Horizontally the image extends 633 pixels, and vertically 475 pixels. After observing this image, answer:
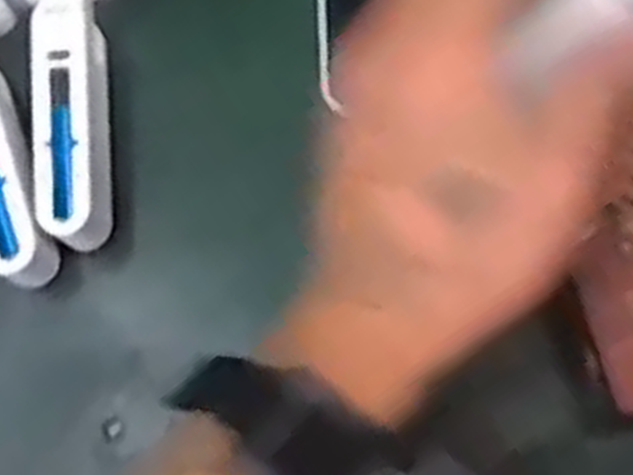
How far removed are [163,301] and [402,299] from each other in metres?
0.199

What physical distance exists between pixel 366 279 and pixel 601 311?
14.9cm

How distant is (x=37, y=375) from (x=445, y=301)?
237 millimetres

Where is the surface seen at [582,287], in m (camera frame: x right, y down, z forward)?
(0.104, 0.019, 0.446)

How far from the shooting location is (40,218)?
476 millimetres

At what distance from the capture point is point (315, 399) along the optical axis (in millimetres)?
323

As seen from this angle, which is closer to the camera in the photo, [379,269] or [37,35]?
[379,269]

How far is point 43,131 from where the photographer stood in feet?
1.586

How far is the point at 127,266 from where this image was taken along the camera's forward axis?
0.513 metres

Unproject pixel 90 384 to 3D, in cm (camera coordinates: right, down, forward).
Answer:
(-9.6, 6.3, 50.1)

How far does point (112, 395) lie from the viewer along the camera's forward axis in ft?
1.632

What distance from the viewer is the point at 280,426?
0.320 meters

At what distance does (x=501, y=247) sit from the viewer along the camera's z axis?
12.97 inches

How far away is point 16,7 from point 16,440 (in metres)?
0.187

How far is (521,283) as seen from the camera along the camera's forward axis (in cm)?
33.1

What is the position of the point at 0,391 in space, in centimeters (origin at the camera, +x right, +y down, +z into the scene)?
(-13.5, 6.5, 50.4)

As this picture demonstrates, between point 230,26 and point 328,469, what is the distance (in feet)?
0.873

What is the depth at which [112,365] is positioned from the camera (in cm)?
50.2

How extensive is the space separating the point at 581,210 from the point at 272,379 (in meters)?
0.103
